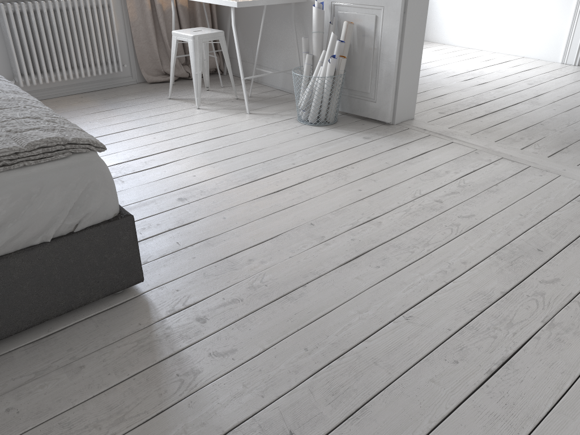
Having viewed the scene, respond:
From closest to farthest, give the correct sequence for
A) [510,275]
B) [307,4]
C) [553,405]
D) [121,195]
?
[553,405] < [510,275] < [121,195] < [307,4]

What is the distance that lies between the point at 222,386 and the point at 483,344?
2.76ft

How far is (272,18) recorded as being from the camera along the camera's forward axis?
13.8 ft

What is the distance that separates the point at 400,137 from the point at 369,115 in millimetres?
389

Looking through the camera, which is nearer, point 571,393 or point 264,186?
point 571,393

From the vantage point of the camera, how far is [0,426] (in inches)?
52.5

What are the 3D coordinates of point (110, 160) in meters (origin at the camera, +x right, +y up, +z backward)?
(-1.06, 0.33, -2.96)

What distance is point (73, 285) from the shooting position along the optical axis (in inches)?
65.5

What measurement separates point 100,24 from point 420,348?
3.75 metres

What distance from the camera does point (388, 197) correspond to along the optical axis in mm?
2542

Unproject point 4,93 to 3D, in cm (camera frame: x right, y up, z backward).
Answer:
(-115, 49, -201)

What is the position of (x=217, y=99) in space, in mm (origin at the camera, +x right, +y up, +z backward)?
(-595, 951, -4107)

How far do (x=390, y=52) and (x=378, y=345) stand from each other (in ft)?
7.55

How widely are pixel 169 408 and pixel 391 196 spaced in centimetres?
157

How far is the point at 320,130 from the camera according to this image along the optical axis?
3445 millimetres

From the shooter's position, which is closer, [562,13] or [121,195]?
[121,195]

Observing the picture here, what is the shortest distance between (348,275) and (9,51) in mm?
3317

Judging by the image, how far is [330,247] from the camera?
2.12 metres

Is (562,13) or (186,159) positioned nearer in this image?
(186,159)

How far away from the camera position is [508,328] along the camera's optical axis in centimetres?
169

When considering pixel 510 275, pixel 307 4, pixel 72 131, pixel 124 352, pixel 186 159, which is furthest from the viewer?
pixel 307 4

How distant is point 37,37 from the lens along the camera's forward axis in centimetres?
380

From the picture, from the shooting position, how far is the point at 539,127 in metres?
3.53
